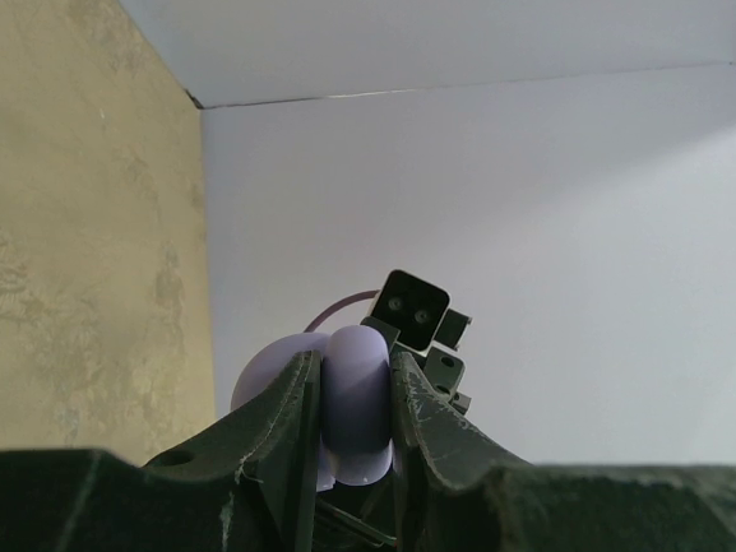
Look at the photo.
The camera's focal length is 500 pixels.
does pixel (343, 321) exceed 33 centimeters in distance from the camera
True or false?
True
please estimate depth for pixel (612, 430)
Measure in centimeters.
76
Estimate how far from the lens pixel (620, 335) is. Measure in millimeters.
778
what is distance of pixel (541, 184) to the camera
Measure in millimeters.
807
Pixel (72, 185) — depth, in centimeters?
42
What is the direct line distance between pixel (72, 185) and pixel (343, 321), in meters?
0.43
